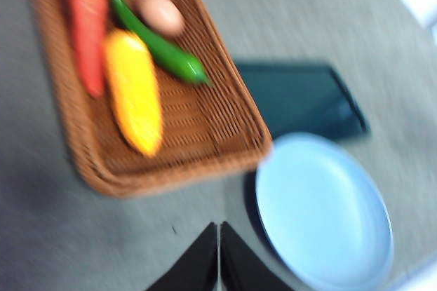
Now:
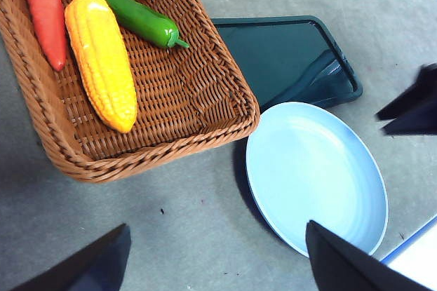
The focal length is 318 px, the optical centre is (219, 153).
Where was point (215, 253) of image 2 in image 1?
hidden
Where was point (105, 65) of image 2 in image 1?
[135, 93]
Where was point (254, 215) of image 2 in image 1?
[261, 242]
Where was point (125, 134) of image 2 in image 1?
[146, 155]
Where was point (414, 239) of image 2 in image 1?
[416, 278]
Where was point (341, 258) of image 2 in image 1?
on the gripper
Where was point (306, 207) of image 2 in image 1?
[313, 238]
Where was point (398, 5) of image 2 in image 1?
[407, 54]
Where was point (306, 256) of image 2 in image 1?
[311, 286]
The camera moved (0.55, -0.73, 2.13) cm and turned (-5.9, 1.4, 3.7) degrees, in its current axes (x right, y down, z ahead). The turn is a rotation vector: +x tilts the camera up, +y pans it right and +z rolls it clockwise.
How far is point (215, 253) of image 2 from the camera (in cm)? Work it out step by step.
In image 1: hidden, so can't triangulate
Depth ≈ 31.0 cm
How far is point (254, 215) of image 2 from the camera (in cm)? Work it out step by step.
In image 1: (261, 242)
Lens distortion: small
Corrected for the turn = (261, 242) rotated by (5.9, -1.4, -3.7) degrees = (257, 205)
Disparity in y = 205 - 215 = -10 px
Pixels from centre = 205 - 153 = 52 px
Depth = (focal length × move down - pixels from centre × move ahead) / disparity = (318 × (-0.73) - 52 × 2.13) / (-10) = (-232.14 - 110.76) / (-10) = -342.9 / (-10) = 34.3 cm
